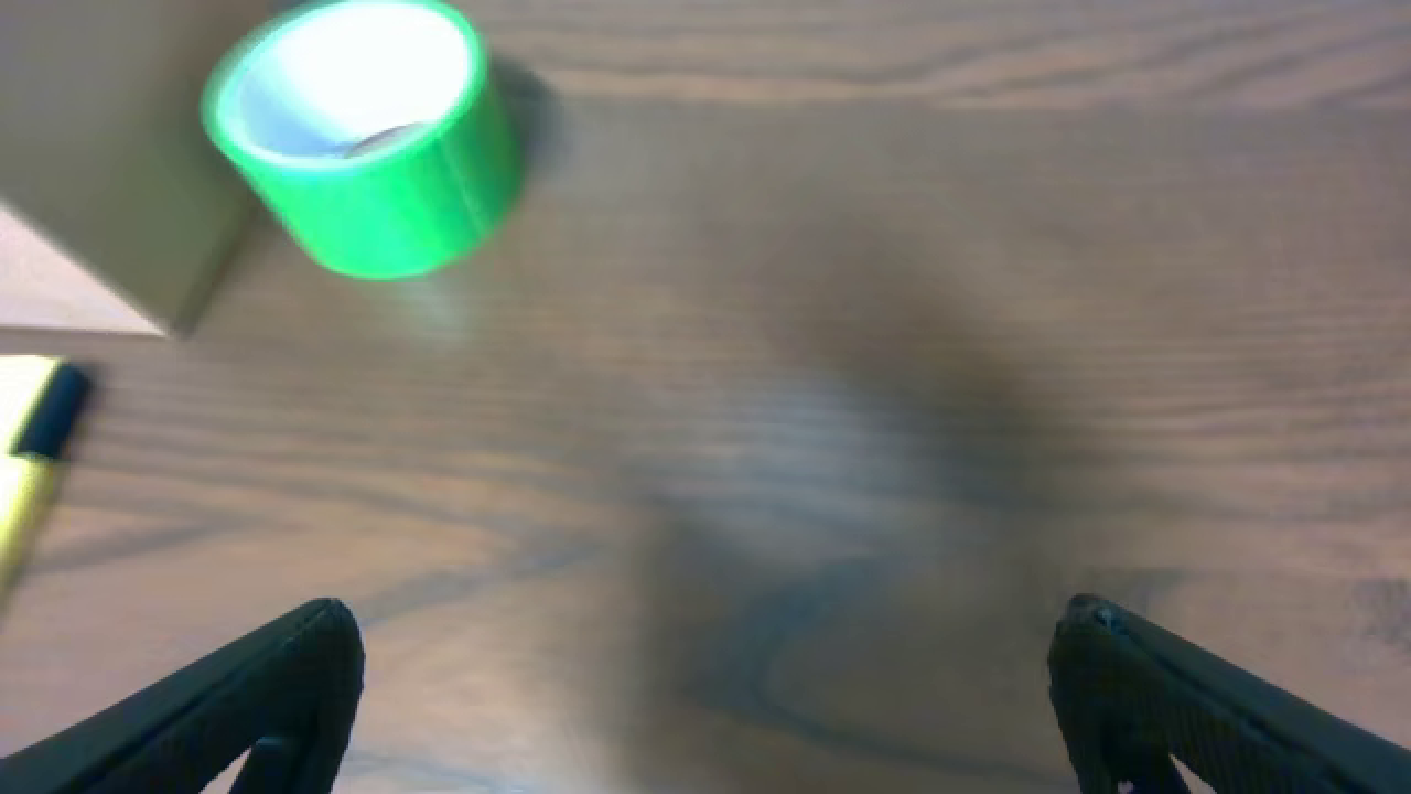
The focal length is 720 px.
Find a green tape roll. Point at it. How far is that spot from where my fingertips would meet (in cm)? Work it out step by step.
Where the fingertips would meet: at (697, 657), depth ≈ 9.5 cm
Green tape roll: at (349, 106), depth ≈ 27.1 cm
Forward = object depth - fingertip depth = 27.1 - 9.5 = 17.6 cm
Right of the fingertips ≈ -13.3 cm
Down from the fingertips ≈ -14.4 cm
Total distance = sqrt(forward^2 + right^2 + down^2) = sqrt(17.6^2 + (-13.3)^2 + (-14.4)^2) = 26.3 cm
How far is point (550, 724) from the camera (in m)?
0.18
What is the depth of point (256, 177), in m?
0.22
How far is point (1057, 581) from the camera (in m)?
0.19
